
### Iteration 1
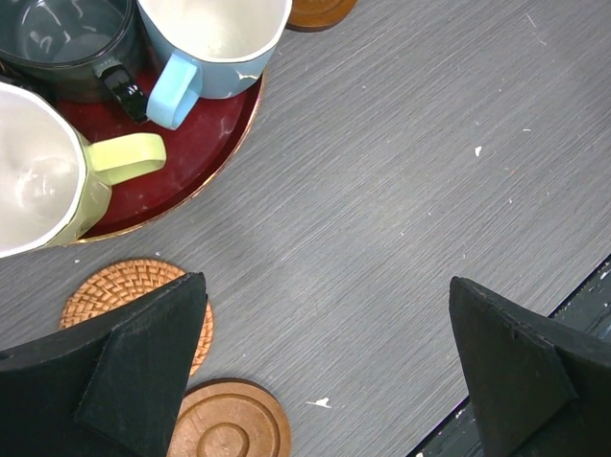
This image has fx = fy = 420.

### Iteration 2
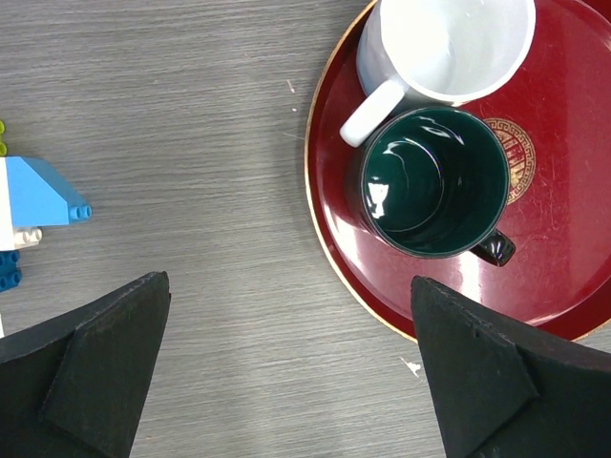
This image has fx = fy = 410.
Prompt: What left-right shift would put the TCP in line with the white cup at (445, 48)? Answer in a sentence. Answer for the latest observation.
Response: Centering the tool tip on the white cup at (445, 48) calls for a sideways translation of 4.5 inches to the right.

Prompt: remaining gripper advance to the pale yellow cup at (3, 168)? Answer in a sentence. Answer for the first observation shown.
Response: Only counting the approach direction, the pale yellow cup at (3, 168) is forward of the fingertip plane by 4.7 inches.

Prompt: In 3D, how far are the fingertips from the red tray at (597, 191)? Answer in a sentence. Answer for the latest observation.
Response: The distance separating the red tray at (597, 191) from the fingertips is 12.3 inches.

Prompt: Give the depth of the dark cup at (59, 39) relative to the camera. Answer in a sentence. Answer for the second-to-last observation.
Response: Along the camera's viewing axis, the dark cup at (59, 39) is 11.4 inches out.

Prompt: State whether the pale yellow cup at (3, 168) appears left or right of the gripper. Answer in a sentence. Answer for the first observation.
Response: The pale yellow cup at (3, 168) is positioned to the gripper's left.

